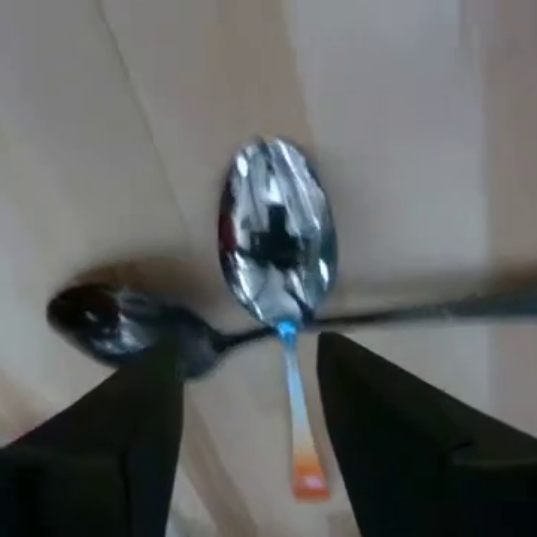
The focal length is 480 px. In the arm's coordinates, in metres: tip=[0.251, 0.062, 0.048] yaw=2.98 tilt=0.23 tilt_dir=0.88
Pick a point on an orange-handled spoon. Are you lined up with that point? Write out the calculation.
Orange-handled spoon: at (276, 246)
Going straight down, the gripper lands at: (261, 256)
Offset right in the picture ≈ 0.004 m
Offset up in the picture ≈ 0.004 m
Picture right, in the arm's axes = (cos(yaw), sin(yaw)) = (cos(2.98), sin(2.98)) = (-0.987, 0.161)
Picture up, in the arm's axes = (-sin(yaw), cos(yaw)) = (-0.161, -0.987)
Move = offset right × picture right + offset up × picture up = 0.004 × (-0.987, 0.161) + 0.004 × (-0.161, -0.987) = (-0.005, -0.003) m
Goal = tip + move = (0.251, 0.062) + (-0.005, -0.003) = (0.246, 0.059) m
Distance to move = √((-0.005)² + (-0.003)²) = 0.006 m
Lined up (within 0.02 m)? 0.006 < 0.02, so yes
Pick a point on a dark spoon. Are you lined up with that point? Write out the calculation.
Dark spoon: at (115, 319)
Going straight down, the gripper lands at: (261, 256)
Offset right in the picture ≈ -0.048 m
Offset up in the picture ≈ -0.026 m
Picture right, in the arm's axes = (cos(yaw), sin(yaw)) = (cos(2.98), sin(2.98)) = (-0.987, 0.161)
Picture up, in the arm's axes = (-sin(yaw), cos(yaw)) = (-0.161, -0.987)
Move = offset right × picture right + offset up × picture up = -0.048 × (-0.987, 0.161) + (-0.026) × (-0.161, -0.987) = (0.052, 0.018) m
Goal = tip + move = (0.251, 0.062) + (0.052, 0.018) = (0.303, 0.080) m
Distance to move = √(0.052² + 0.018²) = 0.055 m
Lined up (within 0.02 m)? 0.055 ≥ 0.02, so no
